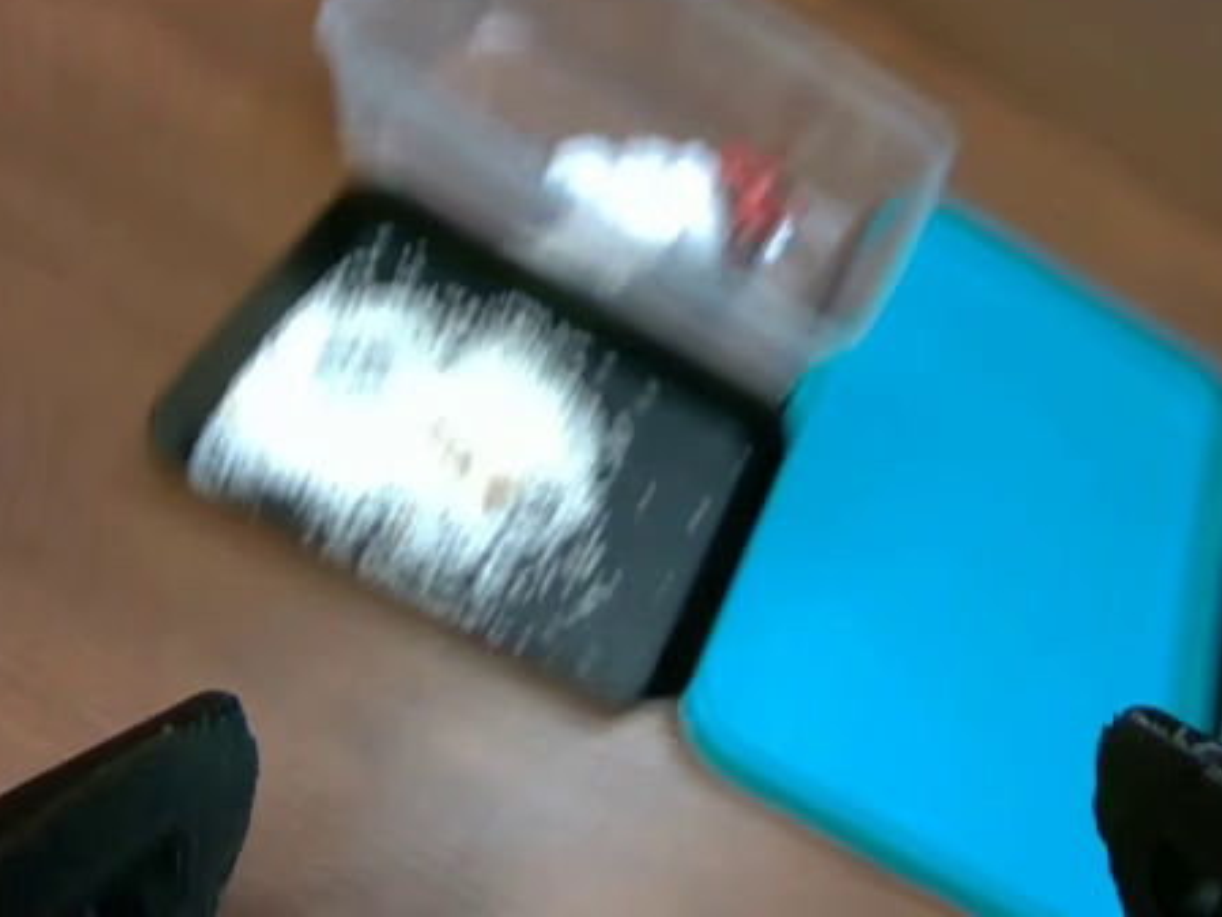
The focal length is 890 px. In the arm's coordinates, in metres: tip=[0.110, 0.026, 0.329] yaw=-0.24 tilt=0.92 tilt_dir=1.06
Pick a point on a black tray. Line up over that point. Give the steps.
Black tray: at (619, 654)
Spot straight below the gripper: (425, 802)
Error right in the image ~ 0.085 m
Error up in the image ~ 0.070 m
Image right, in the arm's axes = (cos(yaw), sin(yaw)) = (cos(-0.24), sin(-0.24)) = (0.971, -0.238)
Image up, in the arm's axes = (-sin(yaw), cos(yaw)) = (0.238, 0.971)
Move = error right * image right + error up * image up = 0.085 * (0.971, -0.238) + 0.070 * (0.238, 0.971) = (0.099, 0.048) m
Goal = tip + move = (0.110, 0.026) + (0.099, 0.048) = (0.209, 0.074) m
Length of the move = sqrt(0.099**2 + 0.048**2) = 0.110 m
Lined up before the move (within 0.02 m)? 0.110 >= 0.02, so no
